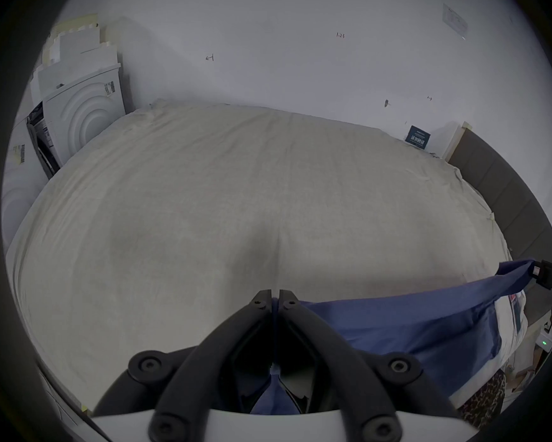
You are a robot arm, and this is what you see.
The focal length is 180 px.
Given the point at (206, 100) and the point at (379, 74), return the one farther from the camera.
The point at (206, 100).

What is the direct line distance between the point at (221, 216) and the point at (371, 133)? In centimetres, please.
85.9 cm.

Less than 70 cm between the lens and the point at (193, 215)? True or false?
True.

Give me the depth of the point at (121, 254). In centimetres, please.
22.6 cm.

